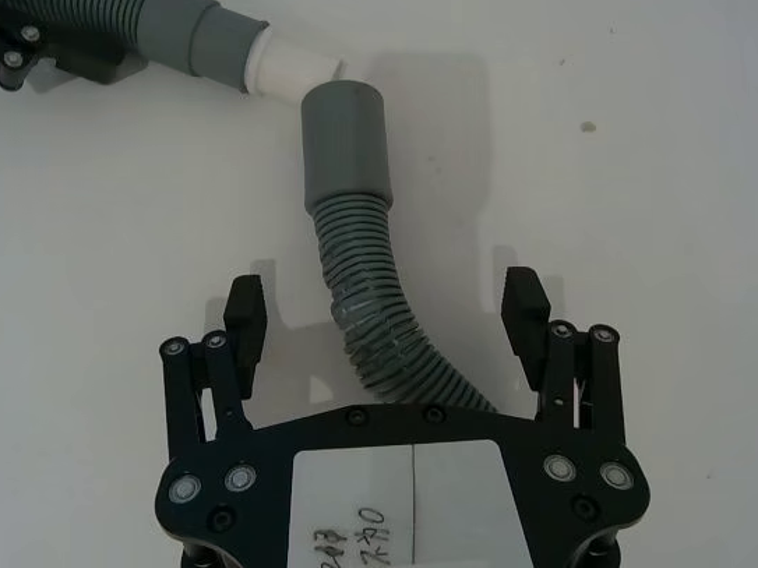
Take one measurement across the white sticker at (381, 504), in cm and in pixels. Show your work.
Real span ≈ 4.0 cm
Opposite edges: (292, 504), (514, 504)
Span in pixels = 514 − 292 = 222 px
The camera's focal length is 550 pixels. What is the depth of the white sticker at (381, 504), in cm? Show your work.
Distance = focal length × real span ÷ span in pixels = 550 × 4.0 ÷ 222 = 9.9 cm
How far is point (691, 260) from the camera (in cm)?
16.0
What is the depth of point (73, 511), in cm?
13.9
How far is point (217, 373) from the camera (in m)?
0.139
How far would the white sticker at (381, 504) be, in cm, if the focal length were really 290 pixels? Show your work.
Distance = focal length × real span ÷ span in pixels = 290 × 4.0 ÷ 222 = 5.2 cm
